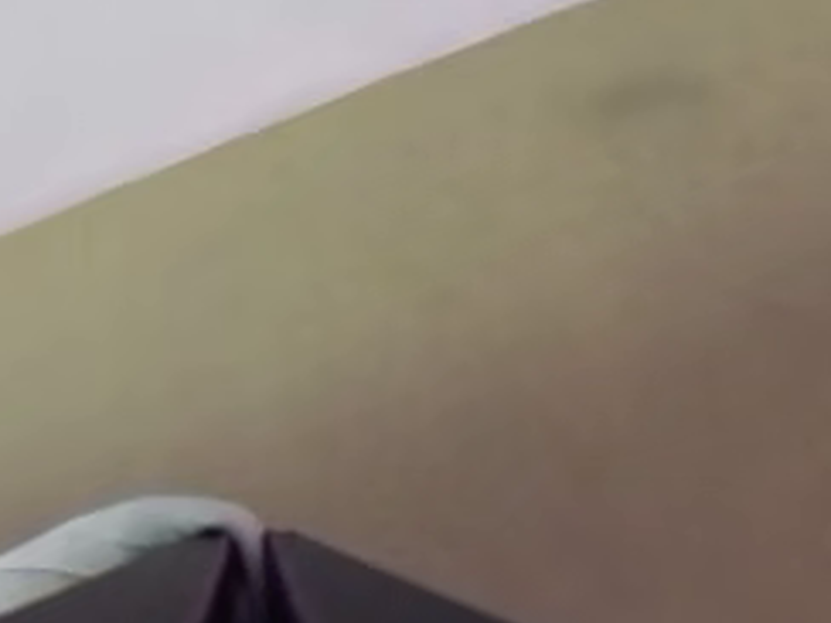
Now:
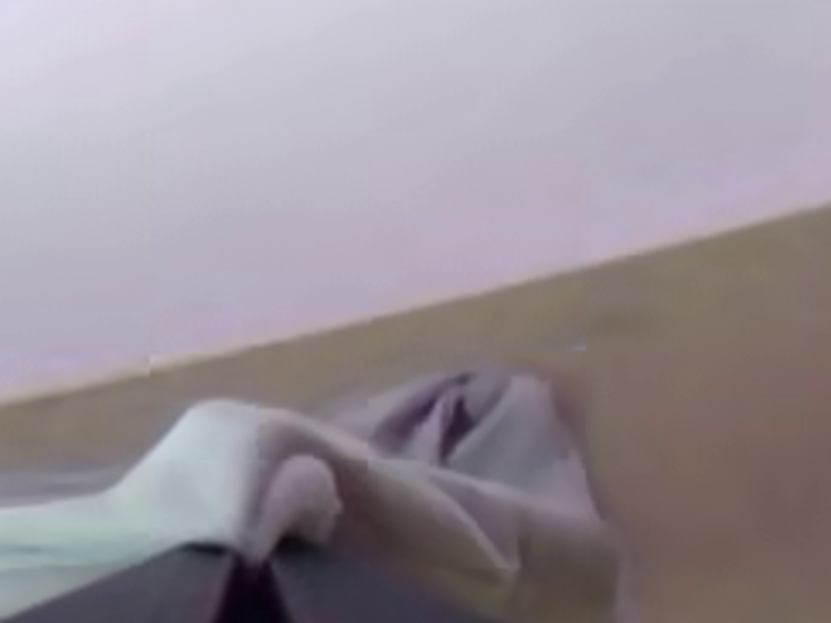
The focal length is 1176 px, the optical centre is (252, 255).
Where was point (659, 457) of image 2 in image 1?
[791, 347]
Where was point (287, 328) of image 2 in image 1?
[88, 179]
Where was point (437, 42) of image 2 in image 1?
out of view
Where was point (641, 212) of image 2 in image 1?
out of view
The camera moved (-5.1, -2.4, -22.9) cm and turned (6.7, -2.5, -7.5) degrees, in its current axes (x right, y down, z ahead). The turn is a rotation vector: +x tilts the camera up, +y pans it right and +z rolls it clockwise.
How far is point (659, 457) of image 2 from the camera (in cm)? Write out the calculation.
Match in image 1: (791, 347)
Lens distortion: too large to triangulate
Depth ~ 41.7 cm
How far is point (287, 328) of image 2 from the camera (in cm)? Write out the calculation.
Match in image 1: (88, 179)
Lens distortion: small
Corrected for the turn = (88, 179) rotated by (-6.7, 2.5, 7.5) degrees = (142, 299)
Disparity in x = 142 - 287 = -145 px
Pixels from centre = 142 - 252 = -110 px
Depth = (focal length * move right - pixels from centre * move ahead) / disparity = (1176 * (-5.1) - (-110) * (-22.9)) / (-145) = (-5997.6 - 2519) / (-145) = -8516.6 / (-145) = 58.7 cm
